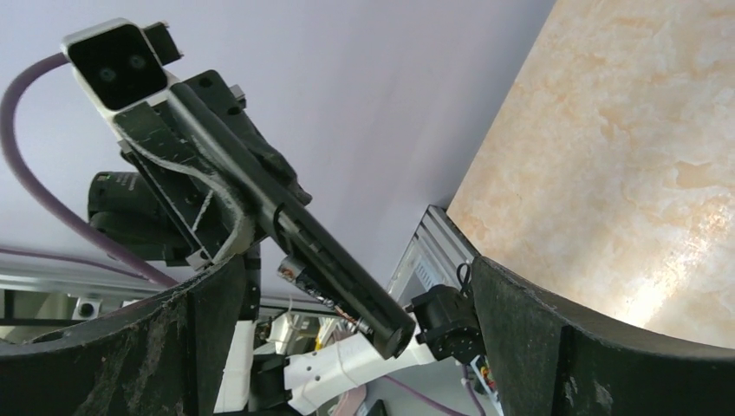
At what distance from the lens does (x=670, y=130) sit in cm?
40.0

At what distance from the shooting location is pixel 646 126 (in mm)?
423

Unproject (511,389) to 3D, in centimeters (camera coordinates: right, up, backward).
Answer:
(4.2, -5.2, -10.8)

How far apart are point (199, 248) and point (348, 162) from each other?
1.605 feet

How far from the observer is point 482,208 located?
0.644 metres

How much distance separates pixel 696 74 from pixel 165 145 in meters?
0.500

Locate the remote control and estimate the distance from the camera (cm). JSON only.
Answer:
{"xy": [340, 262], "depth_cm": 12.3}

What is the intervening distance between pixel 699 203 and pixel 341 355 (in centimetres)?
42.9

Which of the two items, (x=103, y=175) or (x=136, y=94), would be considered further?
(x=103, y=175)

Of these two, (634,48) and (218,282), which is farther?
(634,48)

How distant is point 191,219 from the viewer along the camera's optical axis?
20.3 cm

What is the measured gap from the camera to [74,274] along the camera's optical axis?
637mm

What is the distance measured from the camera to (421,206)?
78.7cm

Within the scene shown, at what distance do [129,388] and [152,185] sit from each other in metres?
0.167

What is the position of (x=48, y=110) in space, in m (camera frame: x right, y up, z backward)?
(-0.447, 0.140, -0.519)

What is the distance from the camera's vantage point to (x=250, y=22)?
1.736 feet

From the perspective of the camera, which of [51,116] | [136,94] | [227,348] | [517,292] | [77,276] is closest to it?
[517,292]

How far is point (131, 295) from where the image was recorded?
0.676m
